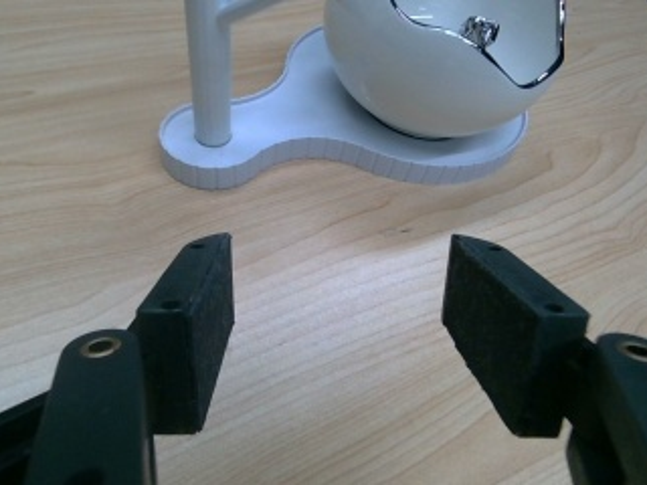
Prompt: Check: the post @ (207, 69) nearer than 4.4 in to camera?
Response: no

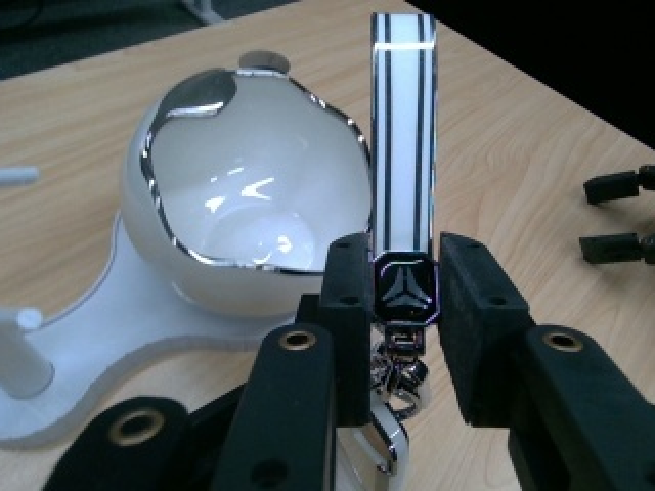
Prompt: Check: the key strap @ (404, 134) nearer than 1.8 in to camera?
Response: no

